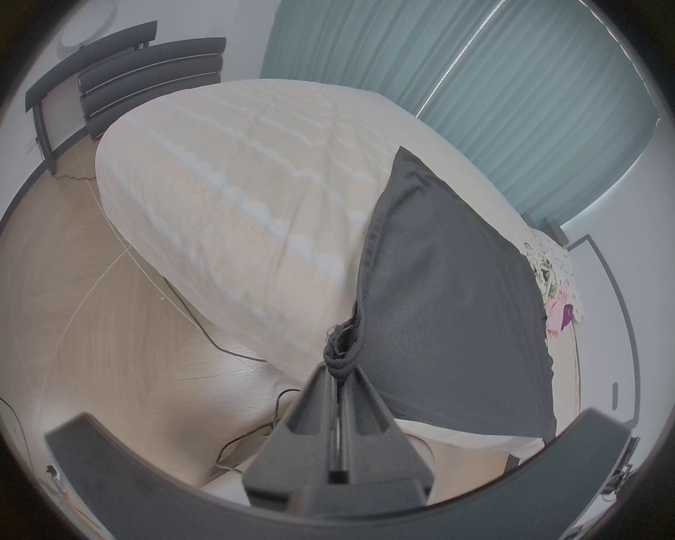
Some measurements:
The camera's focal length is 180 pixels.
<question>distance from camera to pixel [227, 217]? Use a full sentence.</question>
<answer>From the viewpoint of this photo, pixel [227, 217] is 144 mm away.</answer>
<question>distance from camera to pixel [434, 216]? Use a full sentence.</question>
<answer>From the viewpoint of this photo, pixel [434, 216] is 251 mm away.</answer>
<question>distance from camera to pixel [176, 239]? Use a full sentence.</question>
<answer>From the viewpoint of this photo, pixel [176, 239] is 142 mm away.</answer>
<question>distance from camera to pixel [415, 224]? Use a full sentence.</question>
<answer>From the viewpoint of this photo, pixel [415, 224] is 222 mm away.</answer>
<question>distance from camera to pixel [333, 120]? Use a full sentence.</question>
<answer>From the viewpoint of this photo, pixel [333, 120] is 313 mm away.</answer>
